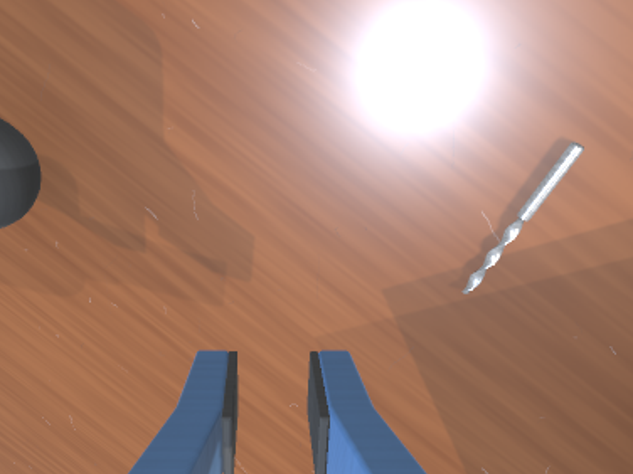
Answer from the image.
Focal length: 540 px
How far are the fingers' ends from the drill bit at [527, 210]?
8.1 centimetres
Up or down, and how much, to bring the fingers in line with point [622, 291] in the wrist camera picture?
Up by 2.2 centimetres
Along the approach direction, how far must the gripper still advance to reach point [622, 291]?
0.9 centimetres
